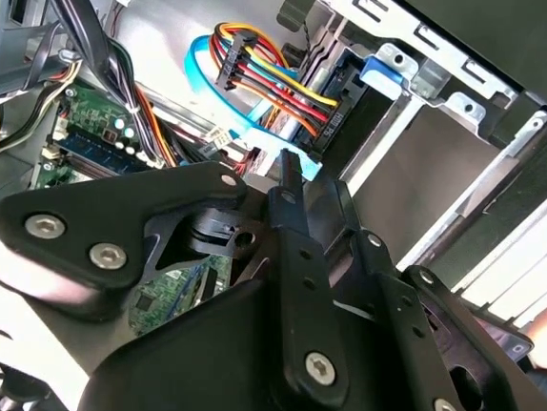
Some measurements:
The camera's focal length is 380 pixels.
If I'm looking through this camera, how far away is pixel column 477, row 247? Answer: Maybe 0.162 meters.
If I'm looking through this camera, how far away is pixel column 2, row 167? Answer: Maybe 0.318 meters.
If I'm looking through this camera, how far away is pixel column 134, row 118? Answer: Maybe 0.246 meters.
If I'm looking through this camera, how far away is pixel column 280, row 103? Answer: Maybe 0.159 meters.
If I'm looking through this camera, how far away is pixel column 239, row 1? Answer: Maybe 0.276 meters.
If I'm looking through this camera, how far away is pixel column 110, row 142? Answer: Maybe 0.308 meters.
